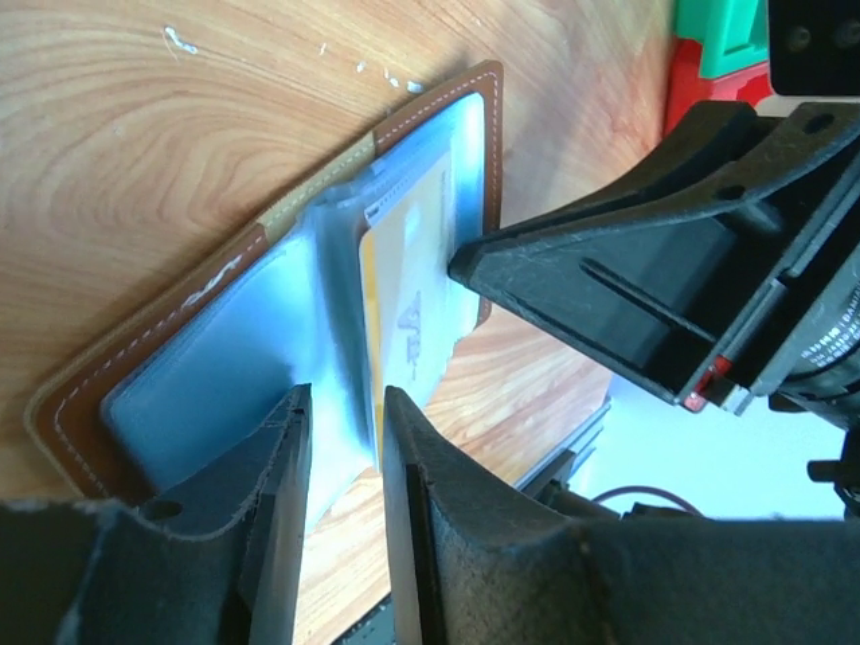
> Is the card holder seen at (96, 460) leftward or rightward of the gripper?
left
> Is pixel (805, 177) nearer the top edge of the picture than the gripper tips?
yes
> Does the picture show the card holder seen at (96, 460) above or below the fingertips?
below
